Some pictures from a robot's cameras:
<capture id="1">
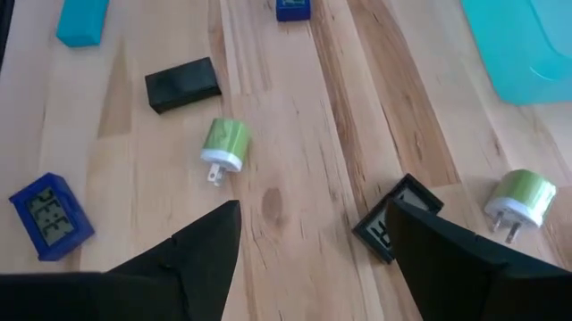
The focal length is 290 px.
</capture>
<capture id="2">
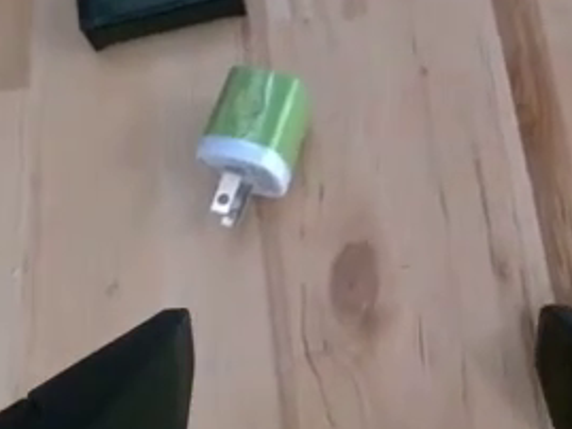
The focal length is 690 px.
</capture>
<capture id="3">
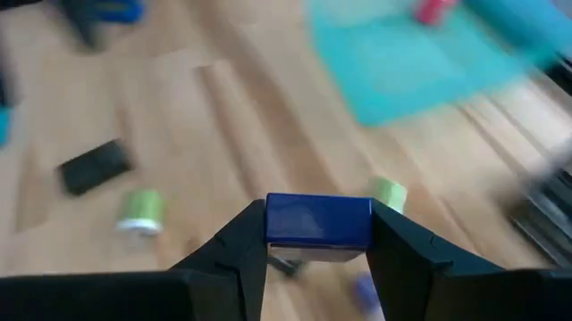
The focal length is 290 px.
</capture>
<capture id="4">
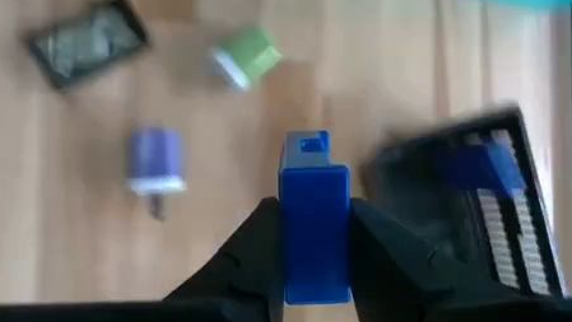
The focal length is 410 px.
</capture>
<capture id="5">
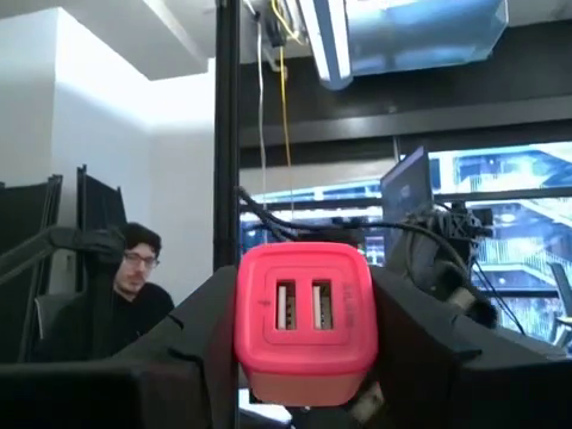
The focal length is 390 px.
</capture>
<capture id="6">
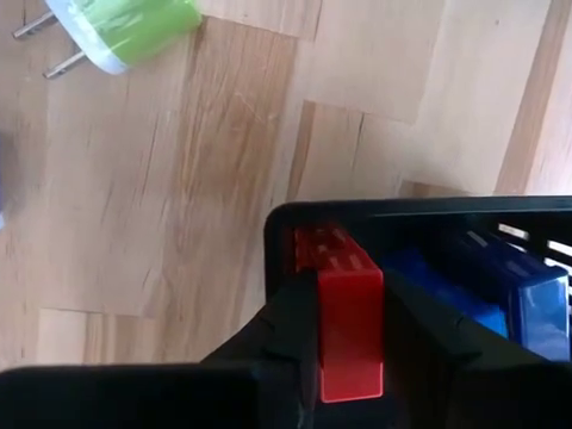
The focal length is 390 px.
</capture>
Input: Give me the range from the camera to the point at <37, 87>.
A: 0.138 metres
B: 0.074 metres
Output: A
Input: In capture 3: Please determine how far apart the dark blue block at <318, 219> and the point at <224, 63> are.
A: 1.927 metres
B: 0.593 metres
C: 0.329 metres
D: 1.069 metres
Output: C
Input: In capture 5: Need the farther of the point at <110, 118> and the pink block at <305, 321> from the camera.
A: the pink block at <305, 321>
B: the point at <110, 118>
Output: B
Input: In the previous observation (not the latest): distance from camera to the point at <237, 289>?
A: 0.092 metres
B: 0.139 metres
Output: A
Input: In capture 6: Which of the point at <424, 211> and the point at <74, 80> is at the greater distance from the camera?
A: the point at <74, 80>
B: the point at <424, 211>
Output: A
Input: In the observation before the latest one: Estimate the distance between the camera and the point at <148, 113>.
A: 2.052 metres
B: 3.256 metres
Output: B
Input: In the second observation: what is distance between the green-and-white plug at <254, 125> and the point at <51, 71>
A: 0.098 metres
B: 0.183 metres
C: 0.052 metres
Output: A
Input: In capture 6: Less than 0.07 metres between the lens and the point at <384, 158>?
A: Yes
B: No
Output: B
